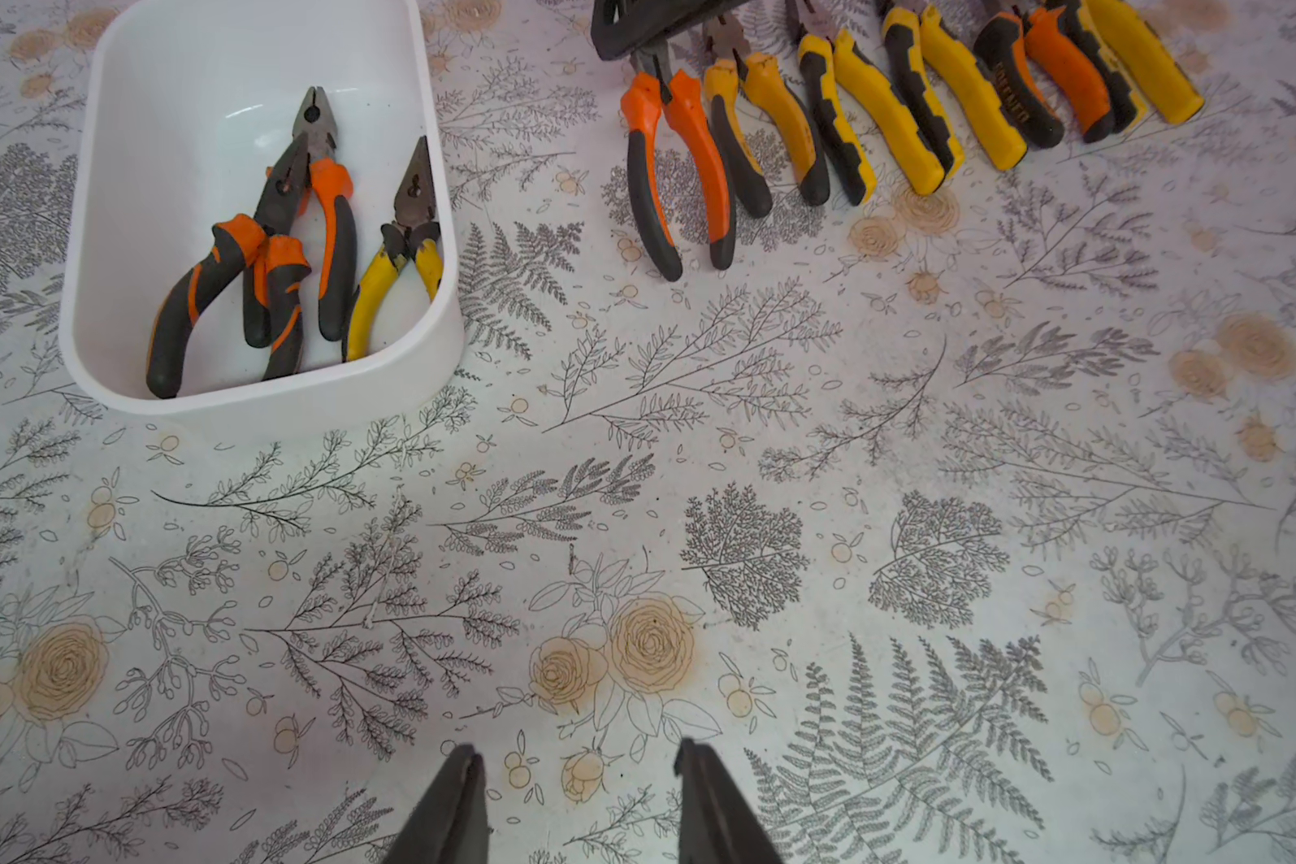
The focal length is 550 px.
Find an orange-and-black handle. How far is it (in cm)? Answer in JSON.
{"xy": [240, 237], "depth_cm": 26.5}
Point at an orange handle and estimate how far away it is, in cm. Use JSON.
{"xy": [1053, 51], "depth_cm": 33.5}
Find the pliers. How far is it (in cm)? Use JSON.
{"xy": [744, 67], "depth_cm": 32.3}
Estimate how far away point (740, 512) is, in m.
0.252
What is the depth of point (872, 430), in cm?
26.4
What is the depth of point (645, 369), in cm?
27.5
